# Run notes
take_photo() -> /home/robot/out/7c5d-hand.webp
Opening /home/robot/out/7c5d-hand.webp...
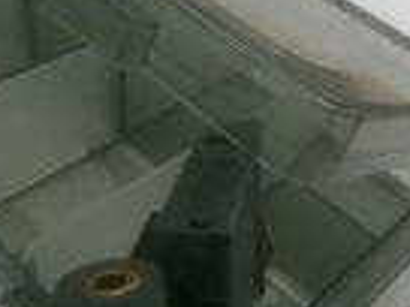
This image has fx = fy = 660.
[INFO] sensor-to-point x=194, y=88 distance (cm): 9.9
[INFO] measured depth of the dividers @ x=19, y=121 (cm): 18.9
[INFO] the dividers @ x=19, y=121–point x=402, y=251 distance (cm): 10.9
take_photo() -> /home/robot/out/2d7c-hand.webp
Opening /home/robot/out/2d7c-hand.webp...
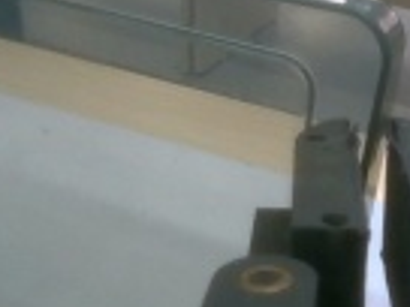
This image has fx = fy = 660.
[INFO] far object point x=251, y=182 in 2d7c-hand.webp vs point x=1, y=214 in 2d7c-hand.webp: point x=1, y=214 in 2d7c-hand.webp
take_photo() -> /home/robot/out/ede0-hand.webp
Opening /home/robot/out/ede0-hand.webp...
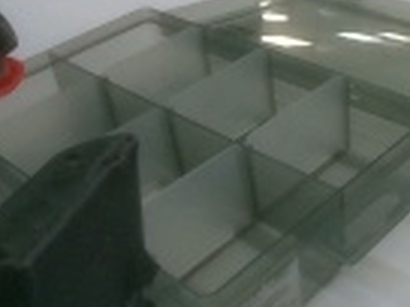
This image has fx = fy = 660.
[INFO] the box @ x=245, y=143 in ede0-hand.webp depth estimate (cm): 25.8
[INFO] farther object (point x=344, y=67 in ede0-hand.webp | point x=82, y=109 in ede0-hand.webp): point x=344, y=67 in ede0-hand.webp
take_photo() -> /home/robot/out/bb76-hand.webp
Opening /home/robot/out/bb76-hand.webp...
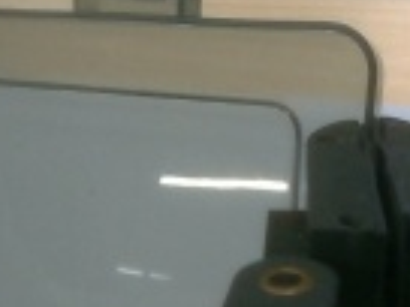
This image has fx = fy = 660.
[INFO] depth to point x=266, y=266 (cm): 7.2
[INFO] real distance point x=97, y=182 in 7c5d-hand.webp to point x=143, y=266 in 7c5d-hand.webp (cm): 14.2
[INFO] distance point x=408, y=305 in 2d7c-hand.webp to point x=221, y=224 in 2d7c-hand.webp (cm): 8.6
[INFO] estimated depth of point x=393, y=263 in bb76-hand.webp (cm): 8.0
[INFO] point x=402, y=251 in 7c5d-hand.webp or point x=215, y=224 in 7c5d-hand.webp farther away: point x=402, y=251 in 7c5d-hand.webp
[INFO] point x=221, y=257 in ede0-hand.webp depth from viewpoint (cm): 26.8
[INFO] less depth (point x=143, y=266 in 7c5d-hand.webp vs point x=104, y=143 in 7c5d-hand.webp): point x=143, y=266 in 7c5d-hand.webp
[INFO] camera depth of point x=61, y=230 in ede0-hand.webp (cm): 7.5
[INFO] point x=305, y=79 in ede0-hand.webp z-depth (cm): 31.0
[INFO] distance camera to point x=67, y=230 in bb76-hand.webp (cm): 19.8
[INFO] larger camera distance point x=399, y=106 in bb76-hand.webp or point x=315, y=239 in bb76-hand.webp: point x=399, y=106 in bb76-hand.webp
